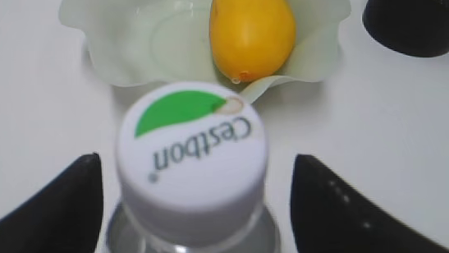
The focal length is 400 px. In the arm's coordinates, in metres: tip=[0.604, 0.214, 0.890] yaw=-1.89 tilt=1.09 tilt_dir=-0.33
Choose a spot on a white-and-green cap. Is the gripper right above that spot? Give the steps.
White-and-green cap: at (193, 144)
Where the gripper would land: (195, 195)
Gap right in the picture ≈ -0.003 m
Gap up in the picture ≈ -0.007 m (as if seen from straight overhead; perspective puts the point's pixel above the landing spot)
Picture right, in the arm's axes = (cos(yaw), sin(yaw)) = (cos(-1.89), sin(-1.89)) = (-0.314, -0.949)
Picture up, in the arm's axes = (-sin(yaw), cos(yaw)) = (0.949, -0.314)
Move = gap right × picture right + gap up × picture up = -0.003 × (-0.314, -0.949) + (-0.007) × (0.949, -0.314) = (-0.006, 0.005) m
Target = tip + move = (0.604, 0.214) + (-0.006, 0.005) = (0.598, 0.219) m
Length of the move = √((-0.006)² + 0.005²) = 0.008 m
Lined up (within 0.02 m)? 0.008 < 0.02, so yes
